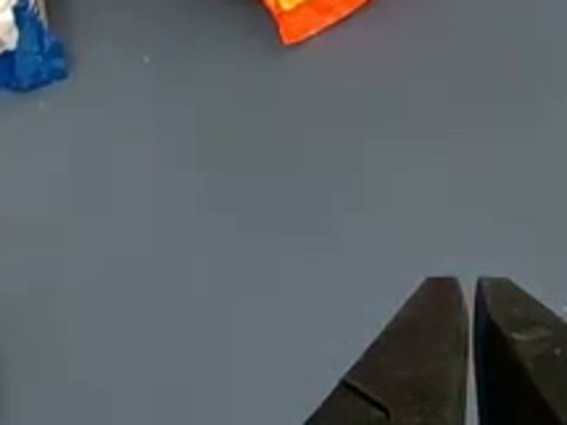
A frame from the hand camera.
Between pixel [526, 352] and pixel [557, 62], the greater distance from the camera belongs to pixel [557, 62].
Looking through the camera, pixel [433, 19] is about 12.2 in away.
Relative to the camera, pixel [117, 223] sits at a depth of 11.4 in.
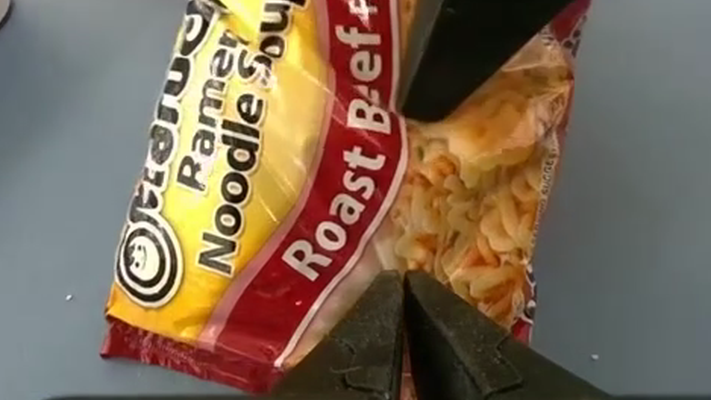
Between pixel [94, 31] and pixel [558, 123], the greater distance from the camera belongs to pixel [94, 31].
Looking through the camera, pixel [499, 294] is about 3.9 in away.
Relative to the camera, pixel [660, 128] sits at a depth of 5.2 in.
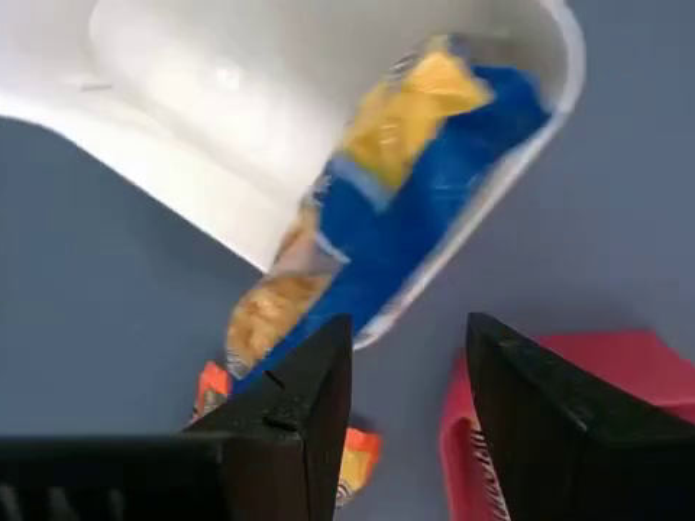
Between pixel [471, 123] and pixel [77, 128], the greater distance from the camera belongs to pixel [77, 128].
Looking through the camera, pixel [578, 116] is about 8.1 in away.
Relative to the camera, pixel [54, 420] sits at a depth of 13.5 in.
